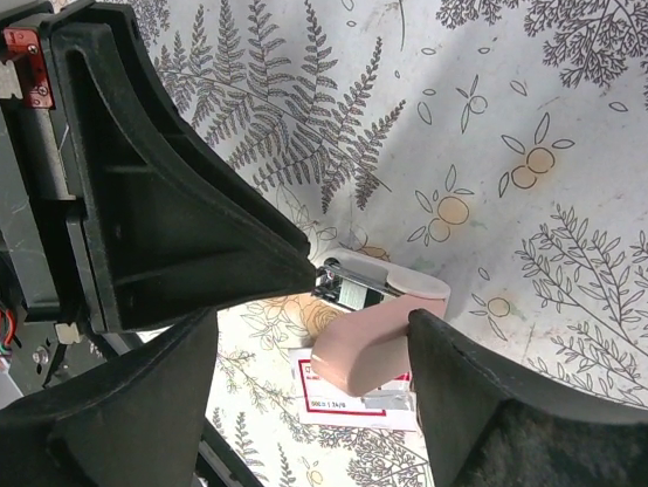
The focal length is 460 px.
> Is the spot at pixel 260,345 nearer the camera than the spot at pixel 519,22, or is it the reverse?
The spot at pixel 519,22
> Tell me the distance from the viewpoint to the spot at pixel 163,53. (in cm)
About 25.5 cm
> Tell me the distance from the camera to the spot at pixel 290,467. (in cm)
About 25.3 cm
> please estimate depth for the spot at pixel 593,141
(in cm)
About 16.1 cm
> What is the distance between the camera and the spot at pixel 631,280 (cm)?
About 16.1 cm
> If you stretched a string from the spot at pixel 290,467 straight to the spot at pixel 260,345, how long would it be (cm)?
About 7.2 cm
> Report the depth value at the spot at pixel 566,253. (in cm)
About 17.0 cm
